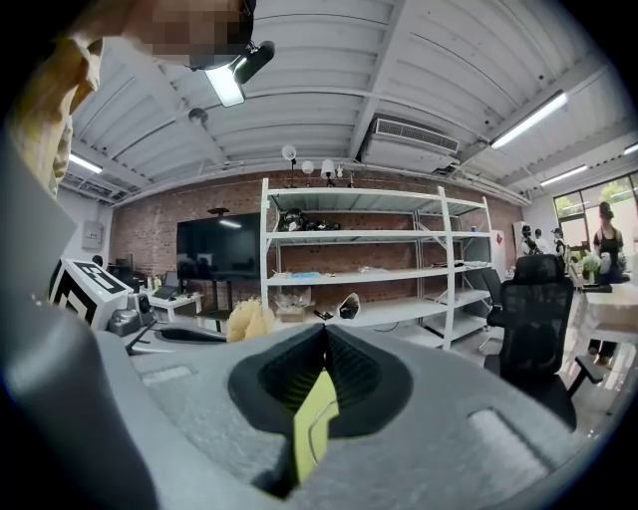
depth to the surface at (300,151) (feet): 6.9
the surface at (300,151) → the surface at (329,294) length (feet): 7.2
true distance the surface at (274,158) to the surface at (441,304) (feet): 9.7
